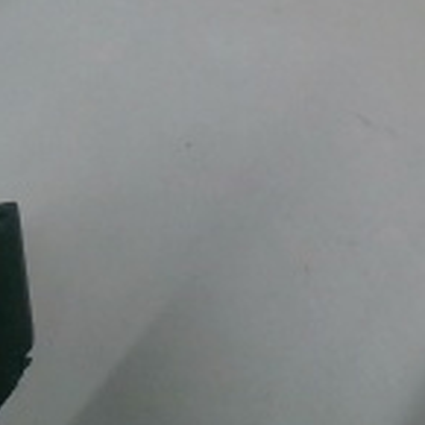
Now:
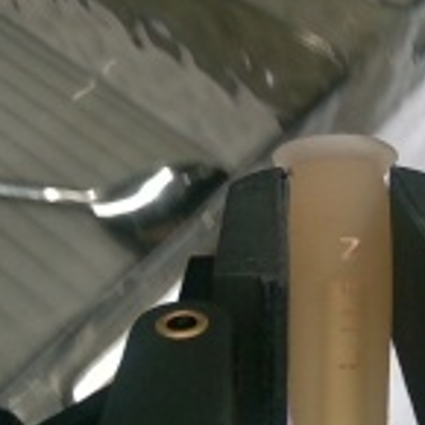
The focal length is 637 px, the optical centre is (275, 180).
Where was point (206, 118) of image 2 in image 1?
out of view
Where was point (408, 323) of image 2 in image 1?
on the gripper
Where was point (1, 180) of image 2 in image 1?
out of view
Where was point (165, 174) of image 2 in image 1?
out of view
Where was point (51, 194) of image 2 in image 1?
out of view
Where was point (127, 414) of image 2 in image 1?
on the gripper
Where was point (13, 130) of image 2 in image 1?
out of view
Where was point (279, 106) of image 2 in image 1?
out of view
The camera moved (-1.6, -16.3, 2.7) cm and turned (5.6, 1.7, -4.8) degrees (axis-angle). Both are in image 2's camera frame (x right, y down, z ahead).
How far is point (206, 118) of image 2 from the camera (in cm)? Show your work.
Match in image 1: out of view, so can't triangulate
Estimated depth ≈ 24.5 cm
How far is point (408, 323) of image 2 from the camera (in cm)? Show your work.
Match in image 1: it moves with the camera, so can't triangulate
Estimated depth ≈ 8.6 cm
